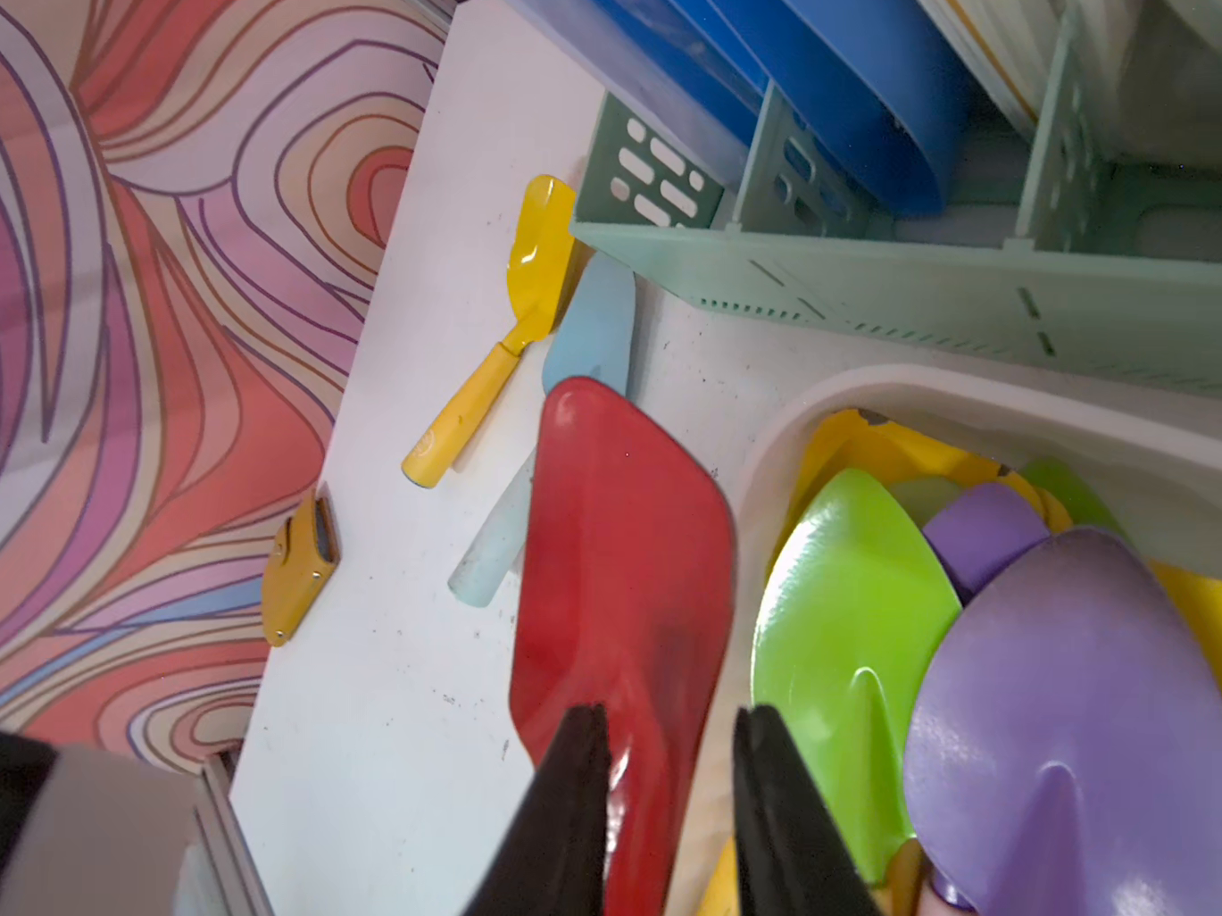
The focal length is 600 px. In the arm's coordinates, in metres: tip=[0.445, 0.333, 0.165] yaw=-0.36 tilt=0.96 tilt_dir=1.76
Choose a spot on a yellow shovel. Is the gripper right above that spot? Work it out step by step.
Yellow shovel: at (541, 253)
Spot straight below the gripper: (898, 680)
Error right in the image ≈ -0.202 m
Error up in the image ≈ 0.209 m
Image right, in the arm's axes = (cos(yaw), sin(yaw)) = (cos(-0.36), sin(-0.36)) = (0.936, -0.352)
Image up, in the arm's axes = (-sin(yaw), cos(yaw)) = (0.352, 0.936)
Move = error right * image right + error up * image up = -0.202 * (0.936, -0.352) + 0.209 * (0.352, 0.936) = (-0.116, 0.267) m
New position = tip + move = (0.445, 0.333) + (-0.116, 0.267) = (0.329, 0.600) m
Length of the move = sqrt((-0.116)^2 + 0.267^2) = 0.291 m
Lined up (within 0.02 m)? 0.291 >= 0.02, so no
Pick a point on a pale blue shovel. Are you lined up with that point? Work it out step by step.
Pale blue shovel: at (594, 336)
Spot straight below the gripper: (898, 680)
Error right in the image ≈ -0.164 m
Error up in the image ≈ 0.153 m
Image right, in the arm's axes = (cos(yaw), sin(yaw)) = (cos(-0.36), sin(-0.36)) = (0.936, -0.352)
Image up, in the arm's axes = (-sin(yaw), cos(yaw)) = (0.352, 0.936)
Move = error right * image right + error up * image up = -0.164 * (0.936, -0.352) + 0.153 * (0.352, 0.936) = (-0.100, 0.201) m
New position = tip + move = (0.445, 0.333) + (-0.100, 0.201) = (0.345, 0.534) m
Length of the move = sqrt((-0.100)^2 + 0.201^2) = 0.225 m
Lined up (within 0.02 m)? 0.225 >= 0.02, so no
